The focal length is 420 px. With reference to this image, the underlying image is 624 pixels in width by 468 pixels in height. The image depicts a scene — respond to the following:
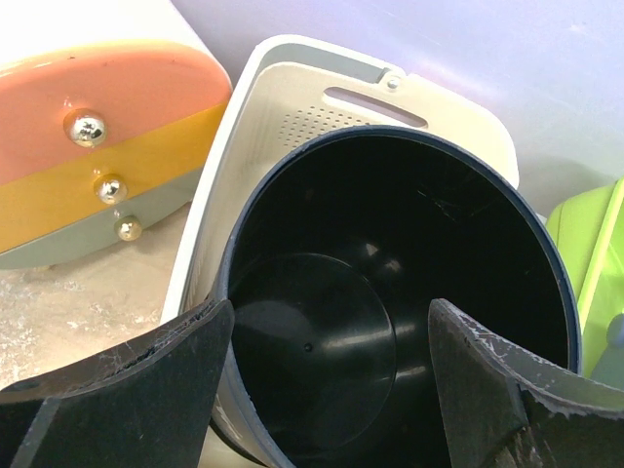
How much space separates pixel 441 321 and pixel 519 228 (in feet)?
0.618

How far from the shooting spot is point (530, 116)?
403 mm

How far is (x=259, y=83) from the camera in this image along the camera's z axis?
35.9 cm

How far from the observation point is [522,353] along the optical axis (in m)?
0.090

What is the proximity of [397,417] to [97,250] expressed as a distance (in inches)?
13.15

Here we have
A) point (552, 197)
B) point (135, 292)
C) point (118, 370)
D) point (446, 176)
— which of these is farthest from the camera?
point (552, 197)

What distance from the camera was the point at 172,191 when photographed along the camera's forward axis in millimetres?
403

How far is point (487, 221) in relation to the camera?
298 millimetres

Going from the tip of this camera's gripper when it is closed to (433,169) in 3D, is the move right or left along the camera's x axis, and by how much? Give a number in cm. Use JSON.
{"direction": "right", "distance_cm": 8.0}

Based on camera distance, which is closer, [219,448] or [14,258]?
[14,258]

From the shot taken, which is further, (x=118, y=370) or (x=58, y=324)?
(x=58, y=324)

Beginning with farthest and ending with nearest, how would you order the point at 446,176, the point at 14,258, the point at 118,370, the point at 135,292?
the point at 135,292, the point at 14,258, the point at 446,176, the point at 118,370

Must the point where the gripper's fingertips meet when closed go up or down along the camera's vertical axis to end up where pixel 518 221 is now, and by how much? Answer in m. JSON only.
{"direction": "up", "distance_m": 0.034}

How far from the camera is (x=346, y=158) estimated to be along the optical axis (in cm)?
27.5

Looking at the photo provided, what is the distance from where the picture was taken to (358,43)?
1.271ft

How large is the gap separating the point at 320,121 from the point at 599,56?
262 millimetres

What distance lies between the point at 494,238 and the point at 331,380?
0.769ft

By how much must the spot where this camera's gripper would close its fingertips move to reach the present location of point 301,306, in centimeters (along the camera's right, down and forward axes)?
(-1.6, 5.2, 30.5)

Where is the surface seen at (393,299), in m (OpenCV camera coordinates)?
(0.087, 0.070, 0.439)

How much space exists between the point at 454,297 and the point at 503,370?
0.283 metres

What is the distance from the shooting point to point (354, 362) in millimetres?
447

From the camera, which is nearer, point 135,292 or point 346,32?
point 346,32

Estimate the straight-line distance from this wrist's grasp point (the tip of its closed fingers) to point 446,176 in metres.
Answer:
0.184

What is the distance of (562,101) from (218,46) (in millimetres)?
341

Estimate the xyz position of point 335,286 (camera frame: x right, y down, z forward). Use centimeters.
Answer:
(2.7, 5.7, 45.7)

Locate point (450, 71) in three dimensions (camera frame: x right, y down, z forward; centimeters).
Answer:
(13.1, -15.2, 38.4)

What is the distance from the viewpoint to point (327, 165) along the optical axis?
274 millimetres
